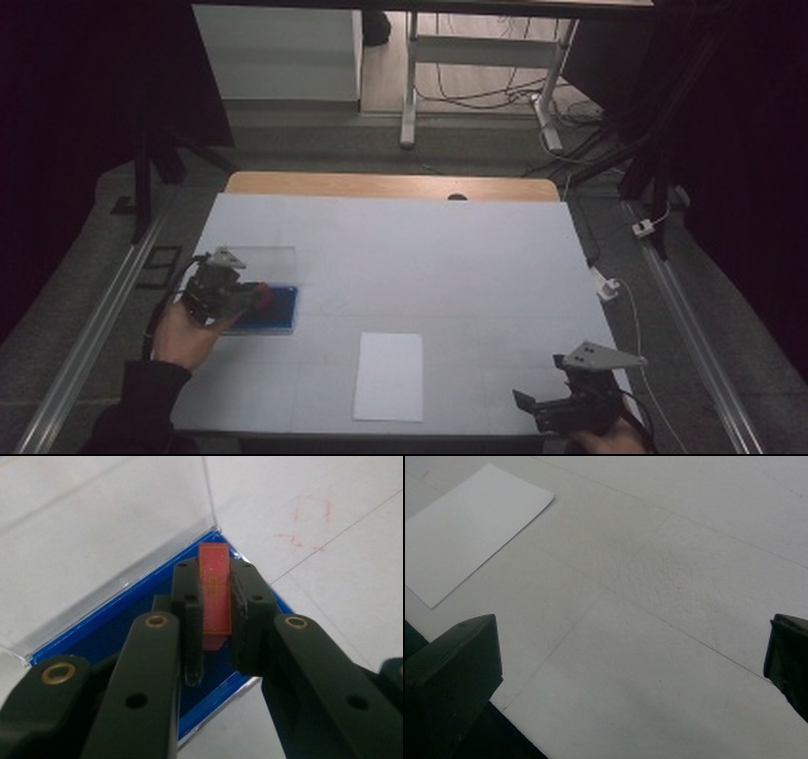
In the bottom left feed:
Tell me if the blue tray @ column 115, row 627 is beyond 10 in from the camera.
No
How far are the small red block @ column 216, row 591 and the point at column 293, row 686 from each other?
1.9 in
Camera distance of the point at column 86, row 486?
7.8 in
